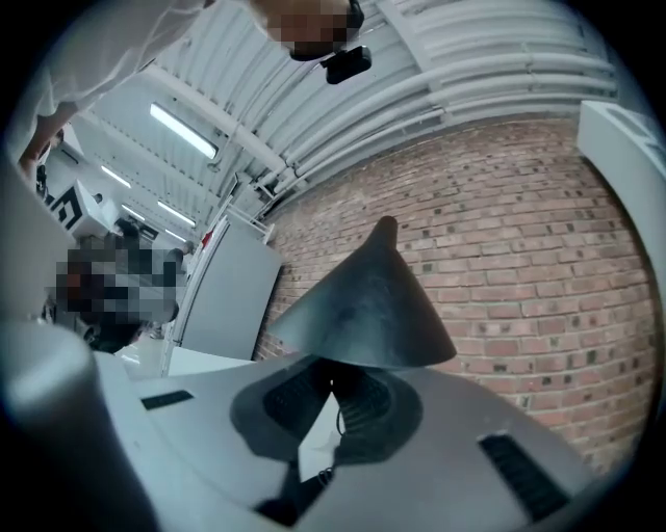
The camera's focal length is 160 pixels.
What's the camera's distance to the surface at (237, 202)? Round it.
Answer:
It's roughly 93in from the lens.
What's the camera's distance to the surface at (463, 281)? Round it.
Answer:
It's roughly 19in from the lens.
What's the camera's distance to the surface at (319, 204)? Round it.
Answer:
It's roughly 52in from the lens.
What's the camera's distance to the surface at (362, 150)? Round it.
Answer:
It's roughly 49in from the lens.
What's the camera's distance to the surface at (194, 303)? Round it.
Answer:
It's roughly 29in from the lens.
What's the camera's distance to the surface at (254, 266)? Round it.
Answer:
It's roughly 42in from the lens.
